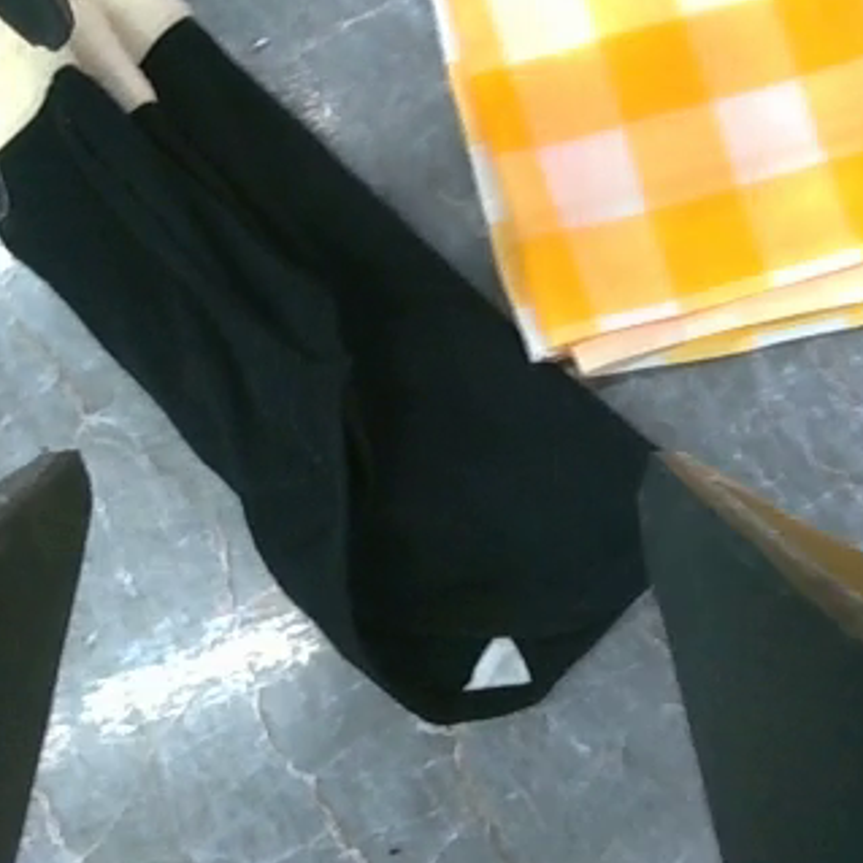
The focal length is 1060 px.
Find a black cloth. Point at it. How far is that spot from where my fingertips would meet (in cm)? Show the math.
Where the fingertips would meet: pixel (365, 486), depth ≈ 14.9 cm
Black cloth: pixel (434, 485), depth ≈ 28.7 cm
Ahead = object depth − fingertip depth = 28.7 − 14.9 = 13.8 cm
Right of the fingertips ≈ 1.7 cm
Down from the fingertips ≈ 1.9 cm
Distance = √(ahead² + right² + down²) = √(13.8² + 1.7² + 1.9²) = 14.0 cm
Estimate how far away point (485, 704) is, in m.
0.29
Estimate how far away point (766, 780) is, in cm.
10.6
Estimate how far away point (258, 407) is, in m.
0.29
